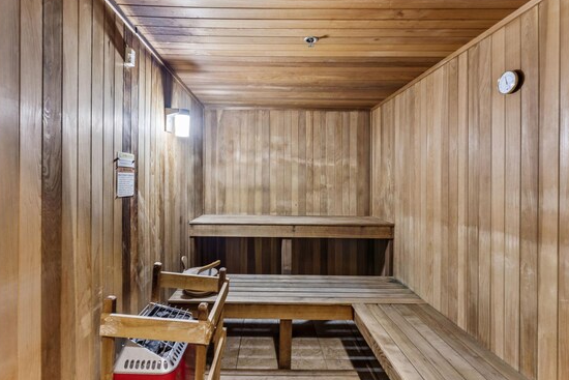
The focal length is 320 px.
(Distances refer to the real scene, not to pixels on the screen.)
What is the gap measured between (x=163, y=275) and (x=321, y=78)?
199 centimetres

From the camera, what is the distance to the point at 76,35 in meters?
1.23

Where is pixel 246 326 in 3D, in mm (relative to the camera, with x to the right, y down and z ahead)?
(-430, 1534, 3538)

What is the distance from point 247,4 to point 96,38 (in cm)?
72

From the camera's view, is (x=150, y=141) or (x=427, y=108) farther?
(x=427, y=108)

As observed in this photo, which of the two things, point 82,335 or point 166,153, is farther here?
point 166,153

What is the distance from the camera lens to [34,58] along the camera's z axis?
1.01 m

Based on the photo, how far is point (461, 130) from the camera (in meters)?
2.10

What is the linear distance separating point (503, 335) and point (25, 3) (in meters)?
2.56

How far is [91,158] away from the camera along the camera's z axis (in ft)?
4.43

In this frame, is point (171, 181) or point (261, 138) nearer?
point (171, 181)

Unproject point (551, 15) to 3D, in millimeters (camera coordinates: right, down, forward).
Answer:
(1190, -781, 1465)

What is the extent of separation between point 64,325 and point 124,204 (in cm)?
67

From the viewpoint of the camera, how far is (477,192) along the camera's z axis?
1.96m

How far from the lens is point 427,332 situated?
2065mm

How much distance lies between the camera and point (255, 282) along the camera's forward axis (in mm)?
3073

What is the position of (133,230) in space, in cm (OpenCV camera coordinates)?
(-88, 24, 181)

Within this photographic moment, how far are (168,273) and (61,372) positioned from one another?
2.90 ft

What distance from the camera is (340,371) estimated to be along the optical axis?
2529 mm

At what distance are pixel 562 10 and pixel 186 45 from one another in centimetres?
192

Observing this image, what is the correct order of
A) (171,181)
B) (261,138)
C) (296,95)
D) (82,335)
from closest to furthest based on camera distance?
(82,335) → (171,181) → (296,95) → (261,138)

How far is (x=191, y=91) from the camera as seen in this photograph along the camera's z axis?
316 centimetres

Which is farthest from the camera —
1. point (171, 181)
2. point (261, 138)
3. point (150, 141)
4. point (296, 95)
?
point (261, 138)
